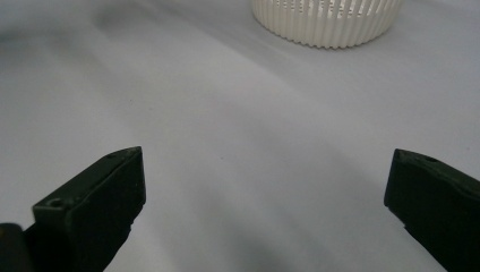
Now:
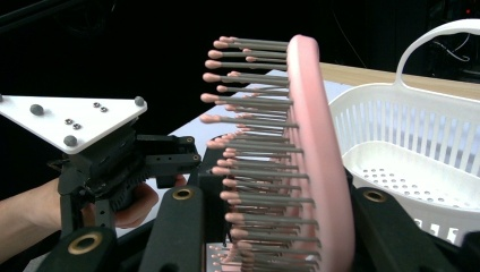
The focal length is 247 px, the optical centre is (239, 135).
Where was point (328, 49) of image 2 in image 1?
out of view
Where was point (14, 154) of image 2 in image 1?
out of view
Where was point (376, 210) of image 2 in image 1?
on the gripper
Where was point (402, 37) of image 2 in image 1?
out of view
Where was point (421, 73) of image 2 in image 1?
out of view
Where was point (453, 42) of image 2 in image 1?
out of view
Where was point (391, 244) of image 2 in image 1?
on the gripper
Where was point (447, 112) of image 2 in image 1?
out of view
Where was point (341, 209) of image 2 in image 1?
moved
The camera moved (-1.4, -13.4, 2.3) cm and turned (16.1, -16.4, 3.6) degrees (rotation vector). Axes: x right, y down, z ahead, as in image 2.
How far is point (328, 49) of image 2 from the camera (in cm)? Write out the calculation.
In image 1: out of view, so can't triangulate
Depth by eye ≈ 133.8 cm
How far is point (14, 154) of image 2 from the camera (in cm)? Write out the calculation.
In image 1: out of view, so can't triangulate
Depth by eye ≈ 81.1 cm
